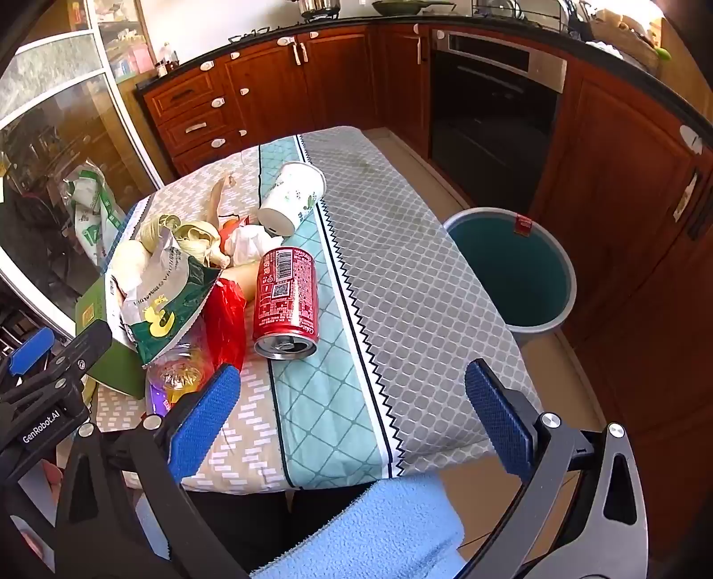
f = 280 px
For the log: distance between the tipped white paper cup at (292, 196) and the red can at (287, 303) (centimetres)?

15.2 cm

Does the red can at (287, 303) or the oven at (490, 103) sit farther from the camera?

The oven

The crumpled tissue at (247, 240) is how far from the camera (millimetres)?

271 mm

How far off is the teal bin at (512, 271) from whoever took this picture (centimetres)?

45.7 cm

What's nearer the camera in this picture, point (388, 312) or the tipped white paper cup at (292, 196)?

Point (388, 312)

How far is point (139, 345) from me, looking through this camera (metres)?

0.172 m

